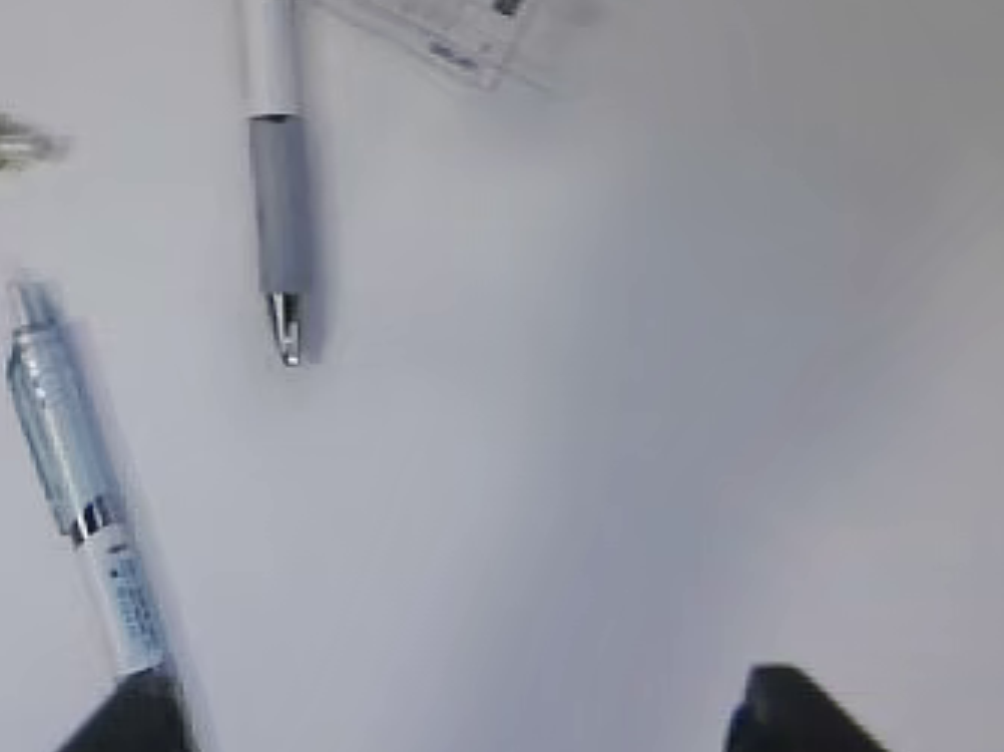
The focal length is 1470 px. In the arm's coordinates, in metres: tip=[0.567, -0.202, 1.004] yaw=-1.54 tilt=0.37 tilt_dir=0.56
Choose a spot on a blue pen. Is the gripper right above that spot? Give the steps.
Blue pen: at (94, 536)
Going straight down, the gripper lands at: (607, 421)
Offset right in the image ≈ -0.116 m
Offset up in the image ≈ -0.027 m
Image right, in the arm's axes = (cos(yaw), sin(yaw)) = (cos(-1.54), sin(-1.54)) = (0.031, -1.000)
Image up, in the arm's axes = (-sin(yaw), cos(yaw)) = (1.000, 0.031)
Move = offset right × image right + offset up × image up = -0.116 × (0.031, -1.000) + (-0.027) × (1.000, 0.031) = (-0.031, 0.115) m
Goal = tip + move = (0.567, -0.202) + (-0.031, 0.115) = (0.536, -0.087) m
Length of the move = √((-0.031)² + 0.115²) = 0.119 m
Lined up (within 0.02 m)? 0.119 ≥ 0.02, so no
